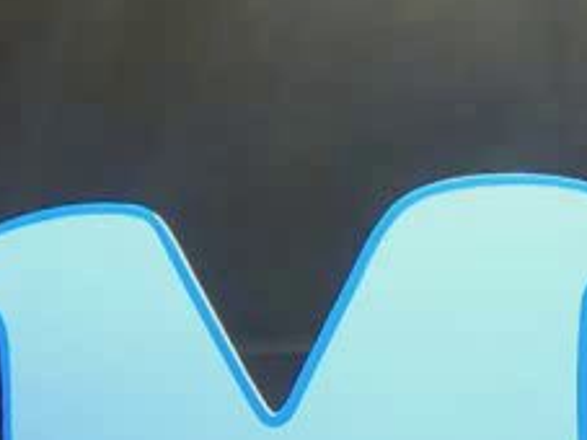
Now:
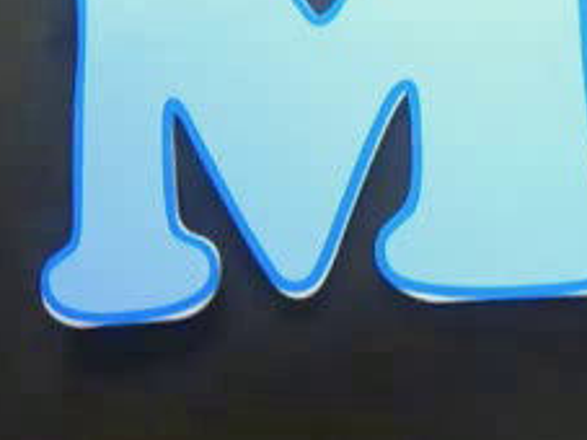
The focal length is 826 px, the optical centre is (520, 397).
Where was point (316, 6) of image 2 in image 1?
[270, 400]
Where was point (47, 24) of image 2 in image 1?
out of view
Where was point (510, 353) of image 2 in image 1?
out of view
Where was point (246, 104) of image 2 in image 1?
out of view
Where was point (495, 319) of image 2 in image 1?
out of view
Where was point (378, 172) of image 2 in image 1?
out of view
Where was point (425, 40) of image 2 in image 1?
out of view
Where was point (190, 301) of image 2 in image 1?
out of view
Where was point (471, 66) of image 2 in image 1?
out of view
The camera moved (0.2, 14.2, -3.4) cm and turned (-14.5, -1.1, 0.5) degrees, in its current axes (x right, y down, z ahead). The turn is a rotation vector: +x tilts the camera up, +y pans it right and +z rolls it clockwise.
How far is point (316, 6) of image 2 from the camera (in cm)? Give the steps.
Match in image 1: (270, 400)
Lens distortion: too large to triangulate
Depth by eye ≈ 37.4 cm
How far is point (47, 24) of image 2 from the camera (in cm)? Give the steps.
Match in image 1: out of view, so can't triangulate
Depth by eye ≈ 37.8 cm
